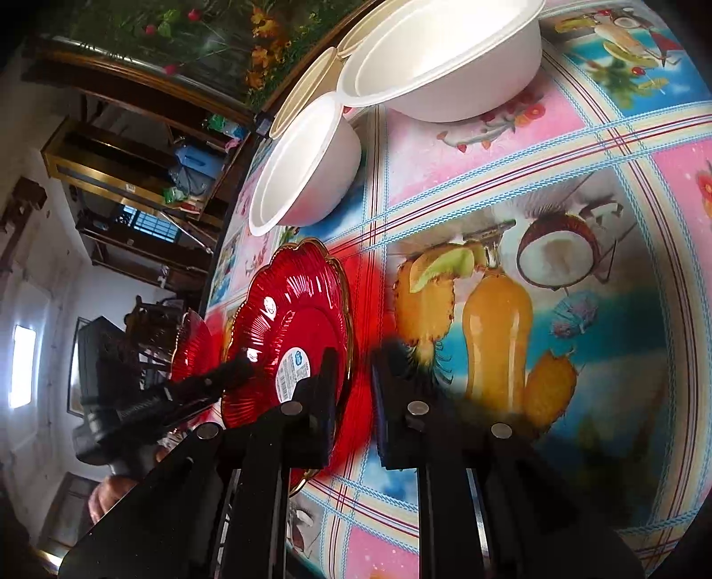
Operator: Depth of the spot at (294, 145) from the viewer? A rough figure will do.
Robot: 238 millimetres
Operator: How far off is the spot at (395, 143) from whoever took this picture? A rough figure will do.
Robot: 170 millimetres
Operator: Need the farther of the spot at (346, 167) and the spot at (451, 398) from the camera.
Robot: the spot at (346, 167)
Operator: depth from camera for the spot at (500, 132)
A rough figure will do.
Robot: 107 millimetres
Operator: Quick one: depth of the spot at (456, 274)? A rough figure will do.
Robot: 110 millimetres
Operator: Give the 3D distance separating the spot at (456, 274) and the spot at (294, 145). A rough figure will do.
Robot: 212 millimetres
Operator: Depth reading at the spot at (158, 256)? A rough figure will do.
Robot: 3066 millimetres
